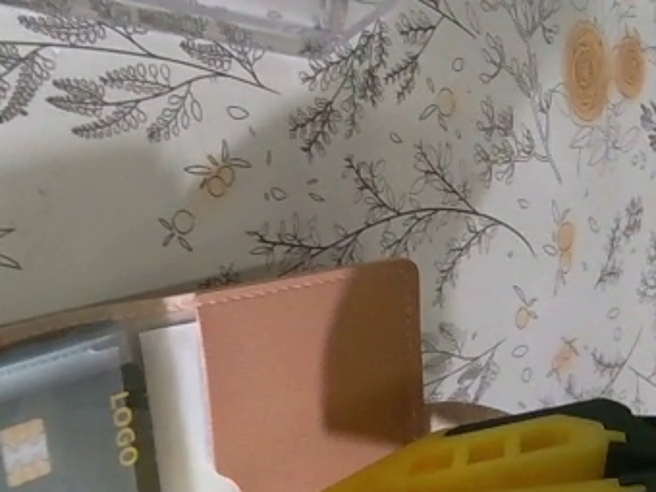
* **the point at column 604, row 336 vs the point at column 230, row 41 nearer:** the point at column 230, row 41
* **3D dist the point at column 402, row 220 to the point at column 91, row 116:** 11cm
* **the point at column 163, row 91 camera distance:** 17cm
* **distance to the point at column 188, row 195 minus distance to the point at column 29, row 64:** 3cm
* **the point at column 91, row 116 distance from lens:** 15cm
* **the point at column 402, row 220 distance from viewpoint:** 23cm
